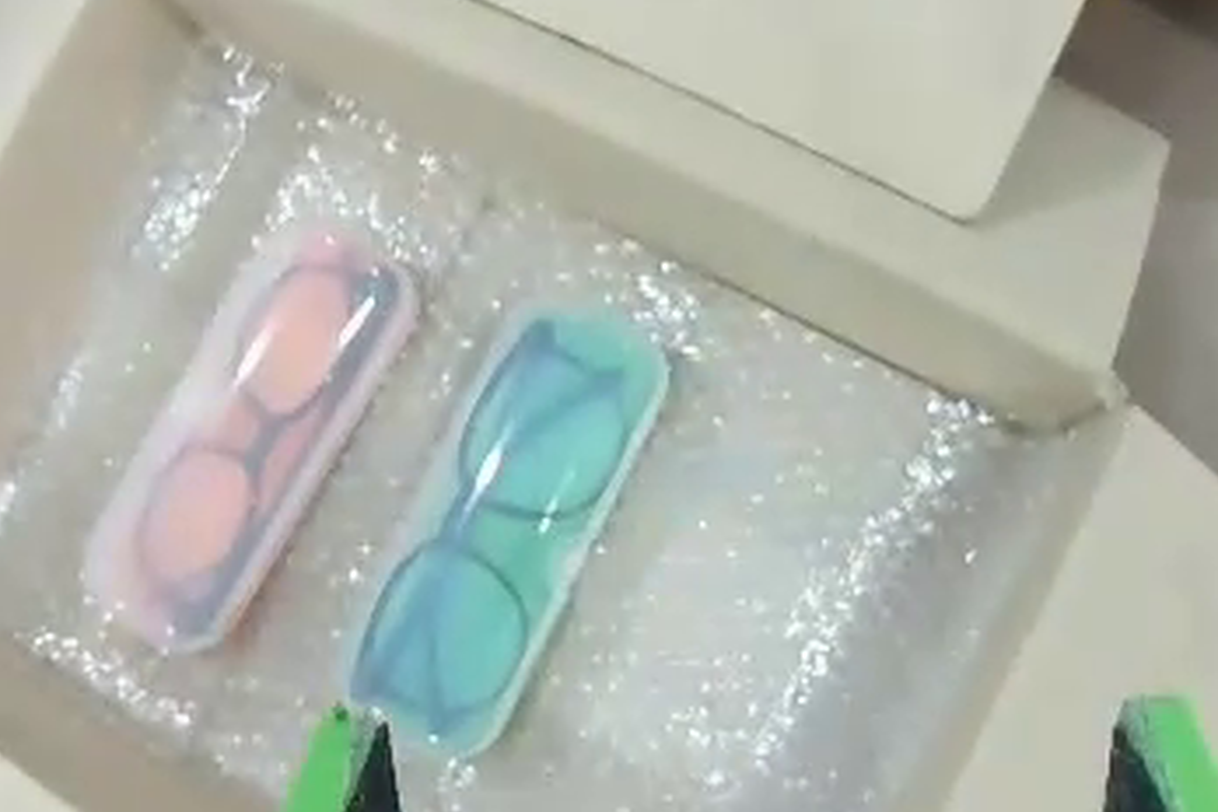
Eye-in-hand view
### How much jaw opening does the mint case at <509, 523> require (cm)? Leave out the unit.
5.6

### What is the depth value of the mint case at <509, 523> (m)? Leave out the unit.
0.407

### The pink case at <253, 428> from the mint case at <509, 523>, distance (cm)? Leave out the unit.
11.6

